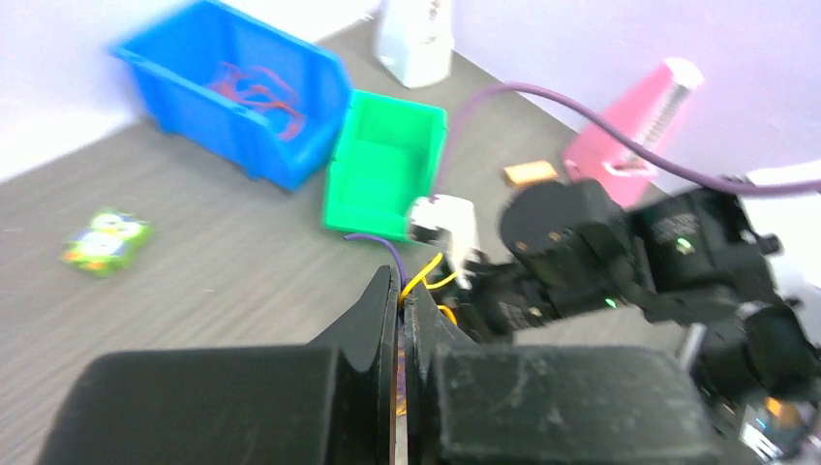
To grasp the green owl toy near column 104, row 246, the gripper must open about 5.6 centimeters.
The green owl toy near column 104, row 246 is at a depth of 42.6 centimeters.
